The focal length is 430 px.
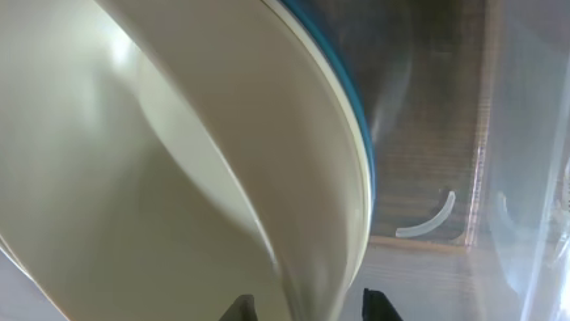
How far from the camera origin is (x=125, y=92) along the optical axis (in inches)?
7.87

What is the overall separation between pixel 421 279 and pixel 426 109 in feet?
0.336

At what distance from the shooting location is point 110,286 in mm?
192

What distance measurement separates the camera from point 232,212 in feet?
0.689

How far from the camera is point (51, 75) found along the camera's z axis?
179 millimetres

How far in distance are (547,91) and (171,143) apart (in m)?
0.170

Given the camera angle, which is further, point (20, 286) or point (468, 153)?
point (20, 286)

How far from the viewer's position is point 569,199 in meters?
0.189

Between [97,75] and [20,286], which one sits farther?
[20,286]

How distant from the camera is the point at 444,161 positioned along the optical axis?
199 millimetres

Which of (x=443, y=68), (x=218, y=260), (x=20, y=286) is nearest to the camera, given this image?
(x=443, y=68)

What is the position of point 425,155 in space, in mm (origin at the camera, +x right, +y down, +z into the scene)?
(67, -3, 200)

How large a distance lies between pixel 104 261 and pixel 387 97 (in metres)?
0.149

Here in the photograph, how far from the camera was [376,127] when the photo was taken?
20.1 cm

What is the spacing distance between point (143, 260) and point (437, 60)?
0.160 metres

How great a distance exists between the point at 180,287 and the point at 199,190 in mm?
48

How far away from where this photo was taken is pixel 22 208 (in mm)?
182

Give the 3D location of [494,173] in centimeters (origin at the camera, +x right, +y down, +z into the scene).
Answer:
(9.8, 0.6, 19.4)

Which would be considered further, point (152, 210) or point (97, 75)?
point (152, 210)

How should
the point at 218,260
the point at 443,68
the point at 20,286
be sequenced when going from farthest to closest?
the point at 20,286 → the point at 218,260 → the point at 443,68

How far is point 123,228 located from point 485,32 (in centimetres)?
18.3

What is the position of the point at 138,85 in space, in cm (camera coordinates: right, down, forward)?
(-6.8, -3.5, 19.9)

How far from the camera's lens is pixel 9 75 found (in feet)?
0.545
